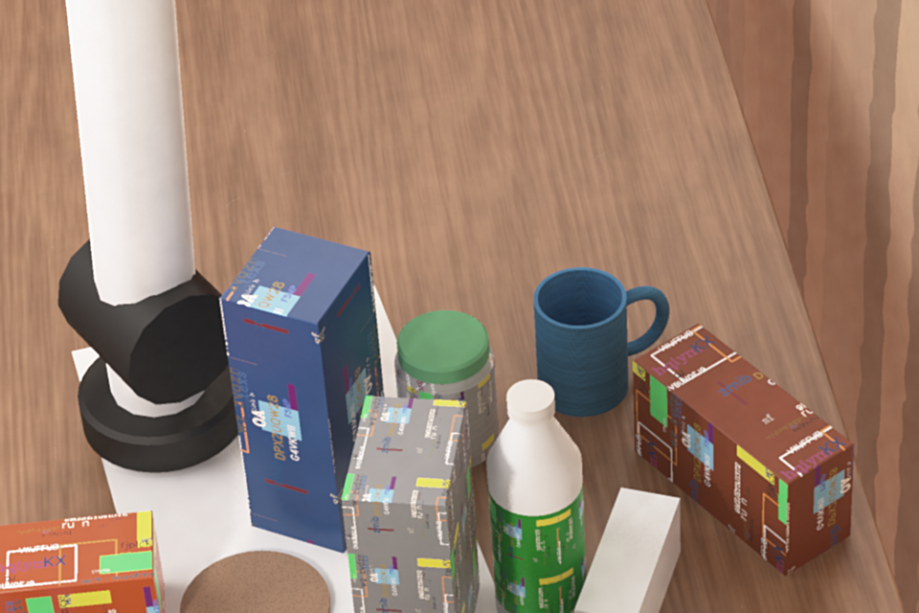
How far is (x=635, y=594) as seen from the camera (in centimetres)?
202.1

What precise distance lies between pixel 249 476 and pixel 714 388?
0.323m

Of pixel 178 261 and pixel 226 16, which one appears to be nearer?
pixel 178 261

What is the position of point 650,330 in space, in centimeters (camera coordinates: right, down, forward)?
(13.8, 1.8, 224.1)

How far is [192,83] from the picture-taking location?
2.544 metres

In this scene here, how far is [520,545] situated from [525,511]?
32 mm

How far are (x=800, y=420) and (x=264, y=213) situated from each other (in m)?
0.526

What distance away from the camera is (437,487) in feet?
6.344

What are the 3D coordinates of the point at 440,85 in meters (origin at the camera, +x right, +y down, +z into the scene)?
(-0.015, -0.179, 2.524)

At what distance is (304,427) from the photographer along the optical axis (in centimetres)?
206.4

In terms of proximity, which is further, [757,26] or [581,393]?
[757,26]

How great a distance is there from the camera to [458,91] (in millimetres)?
2517

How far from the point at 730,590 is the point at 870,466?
0.656m

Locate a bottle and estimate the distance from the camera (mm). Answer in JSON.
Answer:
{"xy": [536, 508], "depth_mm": 1987}

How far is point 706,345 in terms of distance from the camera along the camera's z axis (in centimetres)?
214.2

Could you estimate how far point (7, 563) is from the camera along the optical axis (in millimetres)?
2044

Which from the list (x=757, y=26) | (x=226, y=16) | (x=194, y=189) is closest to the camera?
(x=194, y=189)

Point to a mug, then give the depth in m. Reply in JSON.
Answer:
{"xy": [589, 337], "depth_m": 2.173}

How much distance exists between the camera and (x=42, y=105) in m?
2.533
